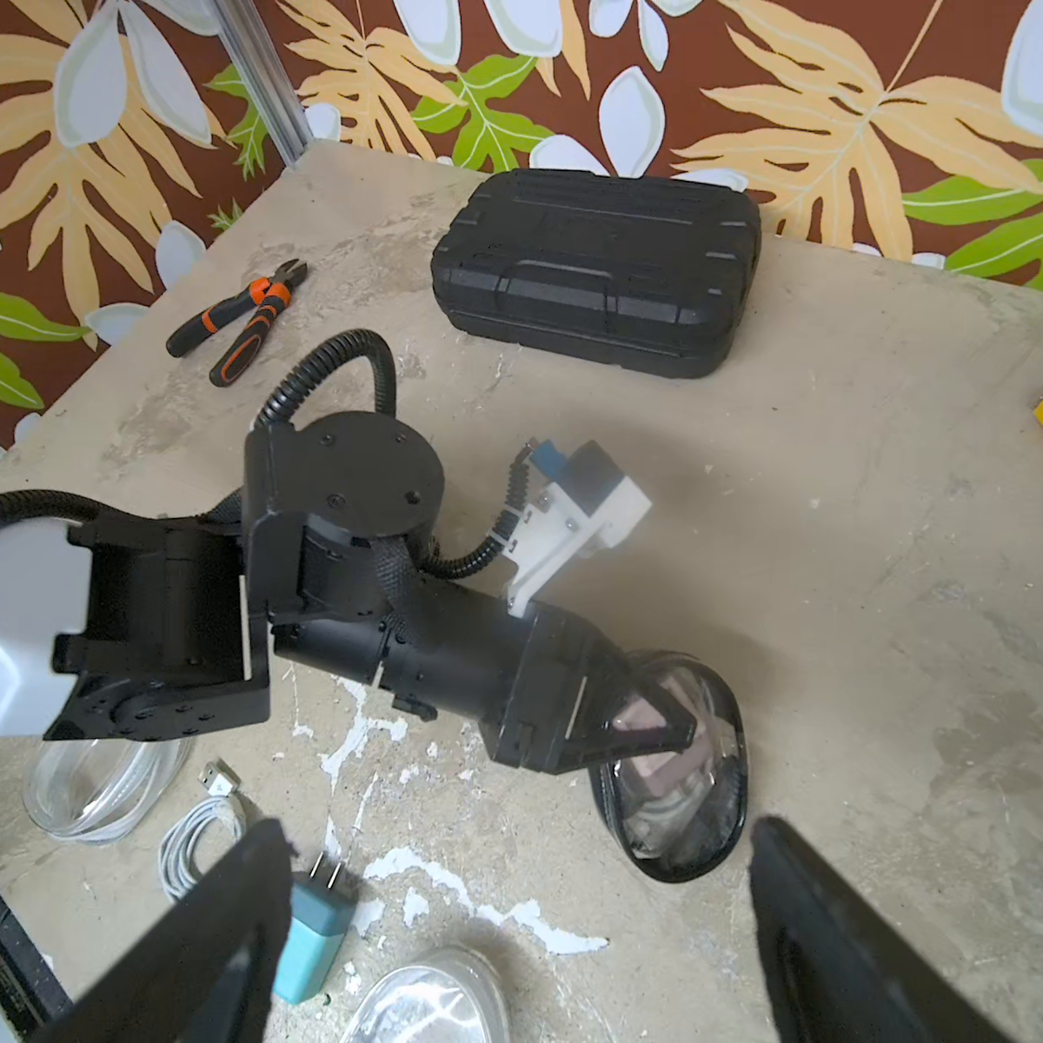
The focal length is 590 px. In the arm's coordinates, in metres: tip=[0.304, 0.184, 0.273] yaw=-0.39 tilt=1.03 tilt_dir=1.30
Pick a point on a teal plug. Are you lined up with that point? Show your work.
Teal plug: pixel (324, 900)
Going straight down, the gripper lands at: (616, 894)
Error right in the image ~ -0.158 m
Error up in the image ~ -0.003 m
Image right, in the arm's axes = (cos(yaw), sin(yaw)) = (cos(-0.39), sin(-0.39)) = (0.925, -0.380)
Image up, in the arm's axes = (-sin(yaw), cos(yaw)) = (0.380, 0.925)
Move = error right * image right + error up * image up = -0.158 * (0.925, -0.380) + (-0.003) * (0.380, 0.925) = (-0.147, 0.057) m
New position = tip + move = (0.304, 0.184) + (-0.147, 0.057) = (0.157, 0.241) m
Distance to move = sqrt((-0.147)**2 + 0.057**2) = 0.158 m
Lined up (within 0.02 m)? 0.158 >= 0.02, so no
